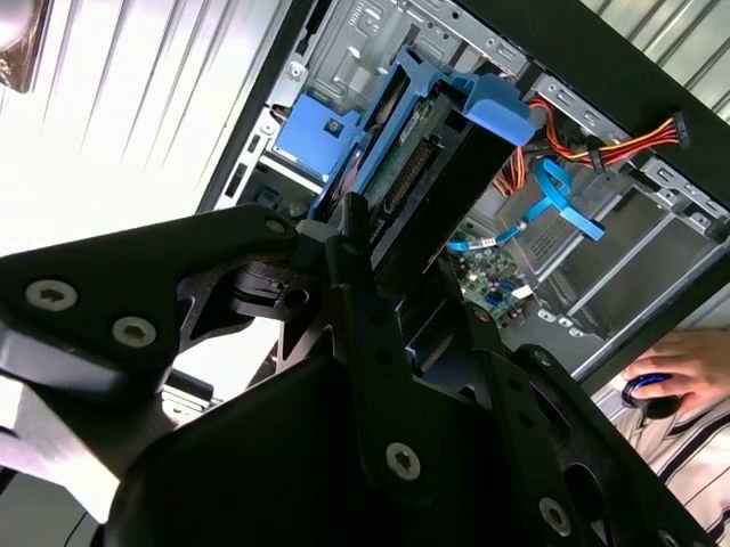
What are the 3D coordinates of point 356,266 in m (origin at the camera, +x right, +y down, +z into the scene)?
(-0.002, -0.001, 0.109)

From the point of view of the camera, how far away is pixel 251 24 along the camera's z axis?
40.4 cm

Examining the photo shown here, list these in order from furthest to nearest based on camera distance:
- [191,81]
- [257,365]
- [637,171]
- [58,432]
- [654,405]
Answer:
[654,405] > [191,81] > [257,365] > [637,171] > [58,432]

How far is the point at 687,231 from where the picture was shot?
1.182 ft

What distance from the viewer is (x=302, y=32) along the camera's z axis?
0.256 m

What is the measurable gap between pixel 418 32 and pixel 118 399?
0.855ft

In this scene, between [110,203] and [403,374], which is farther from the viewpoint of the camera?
[110,203]

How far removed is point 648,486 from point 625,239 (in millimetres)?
404

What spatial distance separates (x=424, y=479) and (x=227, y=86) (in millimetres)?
443

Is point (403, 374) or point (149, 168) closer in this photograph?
point (403, 374)

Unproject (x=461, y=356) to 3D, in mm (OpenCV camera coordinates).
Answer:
(24, 21, 113)

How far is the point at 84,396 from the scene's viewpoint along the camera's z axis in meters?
0.066

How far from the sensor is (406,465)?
68 millimetres

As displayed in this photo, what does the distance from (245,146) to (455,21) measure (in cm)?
14.6

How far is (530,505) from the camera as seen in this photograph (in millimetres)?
70

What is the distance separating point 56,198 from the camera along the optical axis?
492 mm

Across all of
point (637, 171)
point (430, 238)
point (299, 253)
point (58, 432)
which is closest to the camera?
point (58, 432)

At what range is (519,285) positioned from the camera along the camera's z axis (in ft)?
1.684

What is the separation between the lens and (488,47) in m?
0.259

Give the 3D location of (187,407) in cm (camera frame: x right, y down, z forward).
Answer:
(-16.0, 12.4, 40.8)

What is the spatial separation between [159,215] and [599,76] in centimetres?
44.0

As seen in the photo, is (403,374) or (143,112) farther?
(143,112)

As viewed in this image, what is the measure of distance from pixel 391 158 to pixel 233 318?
0.082m
